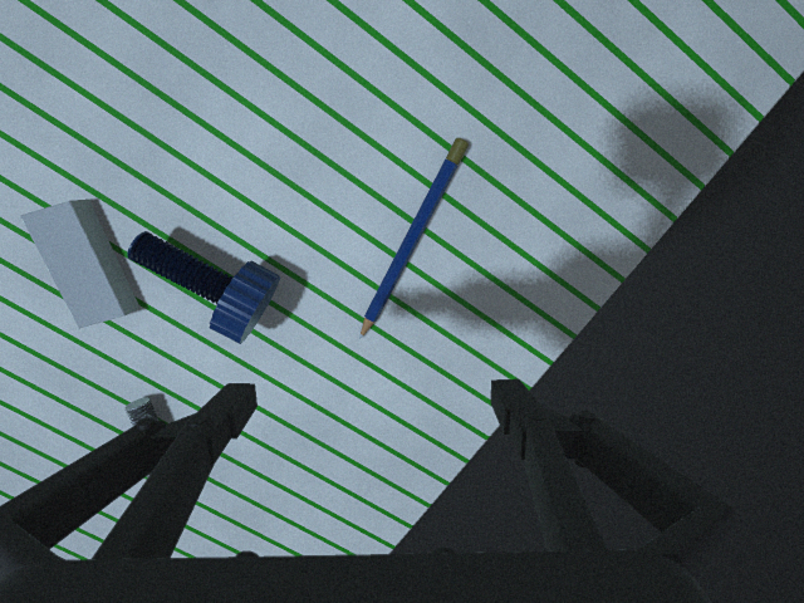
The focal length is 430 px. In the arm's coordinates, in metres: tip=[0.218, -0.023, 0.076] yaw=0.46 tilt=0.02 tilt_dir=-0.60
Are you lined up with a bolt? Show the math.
Bolt: pixel (211, 284)
Spot straight below the gripper: (382, 299)
Offset right in the picture ~ -0.099 m
Offset up in the picture ~ 0.018 m
Picture right, in the arm's axes = (cos(yaw), sin(yaw)) = (cos(0.46), sin(0.46)) = (0.896, 0.444)
Picture up, in the arm's axes = (-sin(yaw), cos(yaw)) = (-0.444, 0.896)
Move = offset right * picture right + offset up * picture up = -0.099 * (0.896, 0.444) + 0.018 * (-0.444, 0.896) = (-0.097, -0.028) m
Goal = tip + move = (0.218, -0.023) + (-0.097, -0.028) = (0.121, -0.051) m
Length of the move = sqrt((-0.097)**2 + (-0.028)**2) = 0.101 m
Lined up (within 0.02 m)? 0.101 >= 0.02, so no
